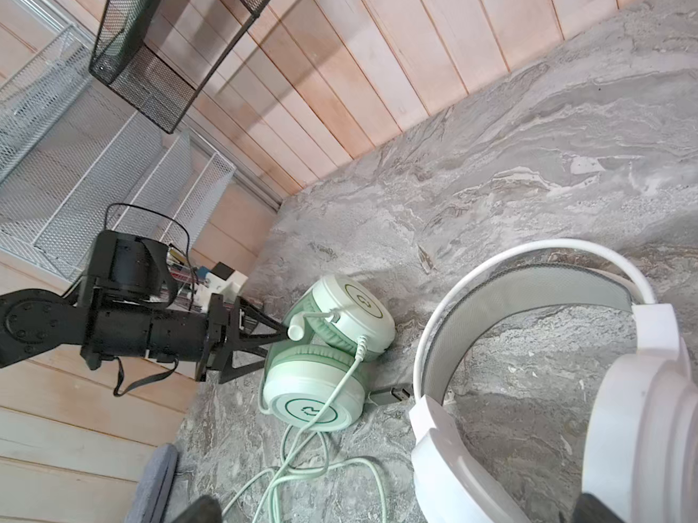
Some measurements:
For someone standing behind the camera and looking the same way, is the white headset located at (648, 459) to their right or left? right
Suppose the mint green headphones located at (338, 312) is to be moved into the white headset located at (648, 459)'s column of the photo. Is the needed shift toward the left? no
If a sonar at the camera pinged, whose echo would come back last, the mint green headphones located at (338, 312) or the white headset located at (648, 459)? the mint green headphones
Suppose the gripper picks items starting from the bottom of the frame and working up. Which of the white headset located at (648, 459) or the mint green headphones located at (338, 312) does it pick first? the white headset
